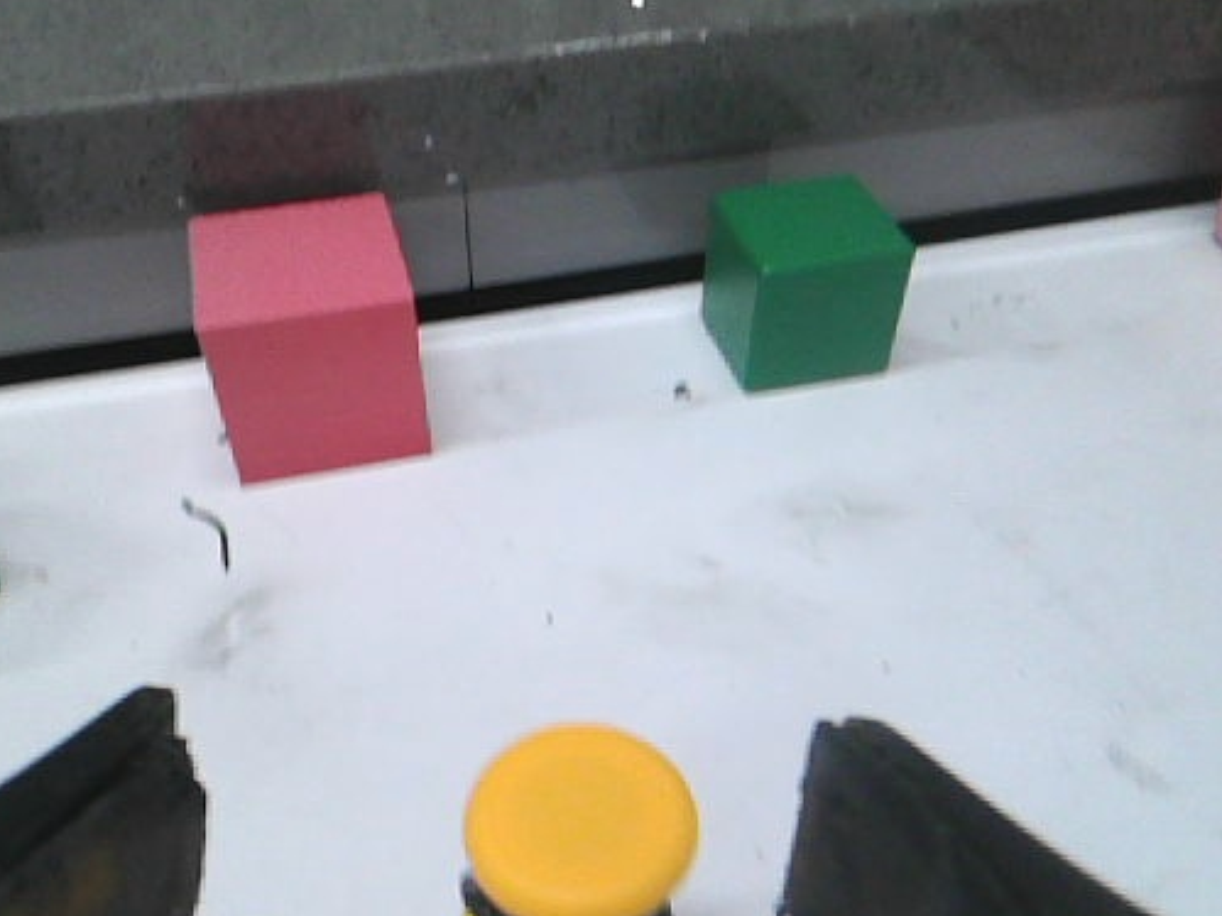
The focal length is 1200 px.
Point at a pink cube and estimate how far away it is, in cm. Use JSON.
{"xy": [304, 307], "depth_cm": 32.5}
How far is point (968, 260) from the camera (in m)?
0.438
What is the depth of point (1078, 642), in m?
0.311
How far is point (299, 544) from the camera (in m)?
0.345
